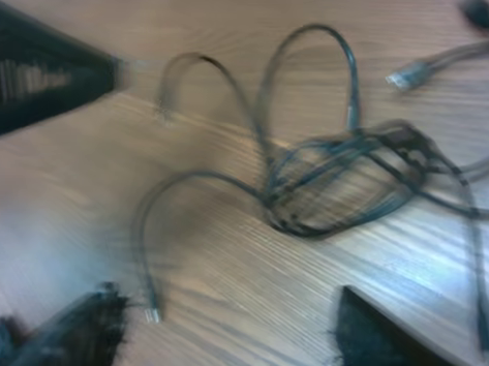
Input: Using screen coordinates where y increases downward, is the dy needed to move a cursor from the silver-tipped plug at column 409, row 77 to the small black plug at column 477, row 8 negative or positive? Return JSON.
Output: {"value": "negative"}
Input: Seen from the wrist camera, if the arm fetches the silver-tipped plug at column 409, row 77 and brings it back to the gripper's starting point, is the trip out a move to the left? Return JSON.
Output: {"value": "no"}
